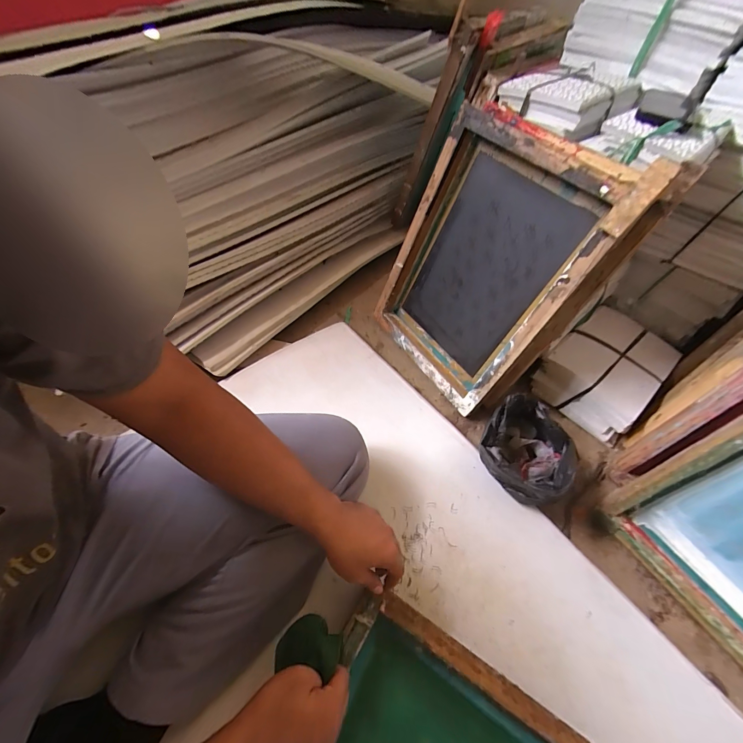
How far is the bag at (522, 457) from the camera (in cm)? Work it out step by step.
Endpoints: (492, 414), (565, 494)
True size: about 19.6 cm
Size in the image = sqrt((565 - 492)^2 + (494 - 414)^2) = 108 px
Focal length: about 340 px
Distance = focal length * true size / size in the image = 340 * 19.6 / 108 = 61.7 cm
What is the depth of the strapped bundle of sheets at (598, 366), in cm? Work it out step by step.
Endpoints: (638, 323), (569, 419)
True size: about 27.5 cm
Size in the image = sqrt((638 - 569)^2 + (419 - 323)^2) = 118 px
Distance = focal length * true size / size in the image = 340 * 27.5 / 118 = 79.2 cm
